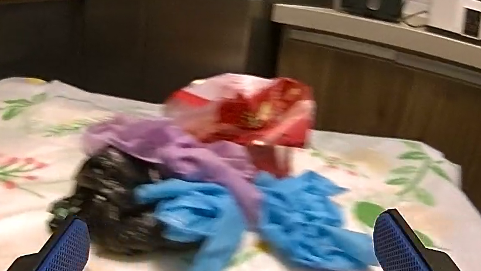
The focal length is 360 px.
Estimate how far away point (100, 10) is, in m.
1.144
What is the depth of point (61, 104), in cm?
47.1
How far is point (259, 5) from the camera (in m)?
0.878
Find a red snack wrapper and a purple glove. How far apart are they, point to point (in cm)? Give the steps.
Red snack wrapper: at (263, 115), depth ≈ 31.6 cm
Purple glove: at (156, 141), depth ≈ 25.0 cm
Difference in the image plane ≈ 8.4 cm
Depth difference = 31.6 − 25.0 = 6.6 cm
Straight-line distance = √(difference in the image plane² + depth difference²) = √(8.4² + 6.6²) = 10.7 cm
